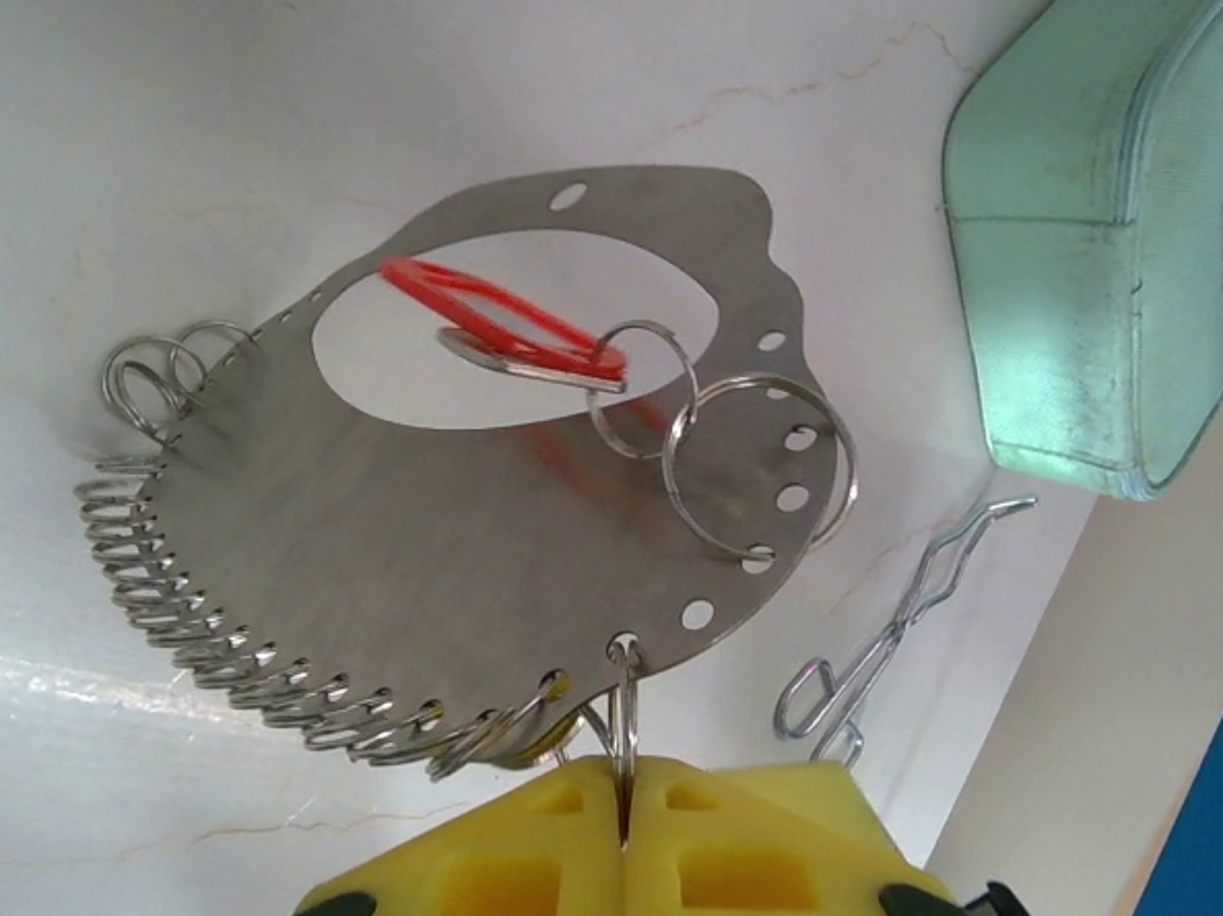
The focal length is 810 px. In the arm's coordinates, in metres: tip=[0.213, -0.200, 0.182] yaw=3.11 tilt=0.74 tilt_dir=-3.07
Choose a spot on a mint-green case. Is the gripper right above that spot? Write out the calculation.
Mint-green case: pixel (1108, 145)
Spot straight below the gripper: (187, 461)
Offset right in the image ≈ 0.349 m
Offset up in the image ≈ 0.076 m
Image right, in the arm's axes = (cos(yaw), sin(yaw)) = (cos(3.11), sin(3.11)) = (-1.000, 0.032)
Image up, in the arm's axes = (-sin(yaw), cos(yaw)) = (-0.032, -1.000)
Move = offset right × image right + offset up × image up = 0.349 × (-1.000, 0.032) + 0.076 × (-0.032, -1.000) = (-0.351, -0.065) m
New position = tip + move = (0.213, -0.200) + (-0.351, -0.065) = (-0.138, -0.265) m
Distance to move = √((-0.351)² + (-0.065)²) = 0.357 m
Lined up (within 0.02 m)? 0.357 ≥ 0.02, so no
